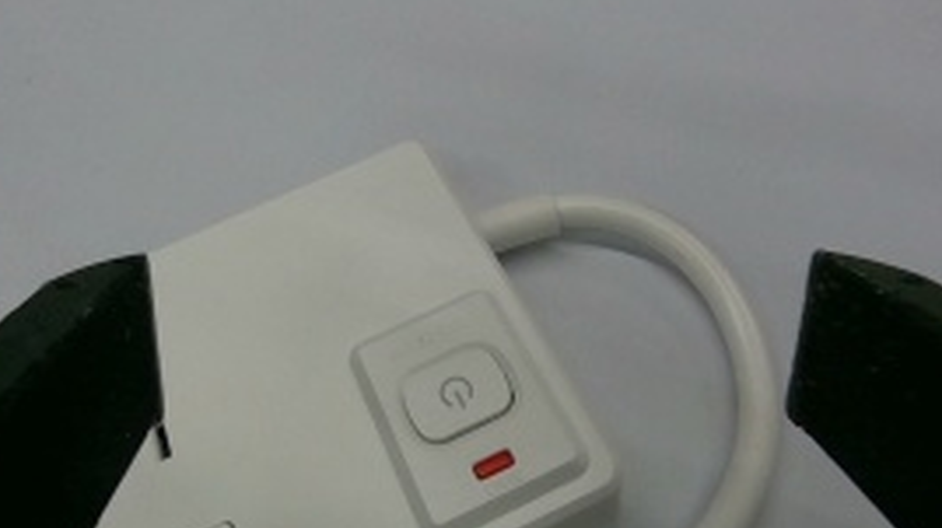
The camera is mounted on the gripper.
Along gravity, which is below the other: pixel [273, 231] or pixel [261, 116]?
Pixel [261, 116].
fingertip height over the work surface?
5.3 centimeters.
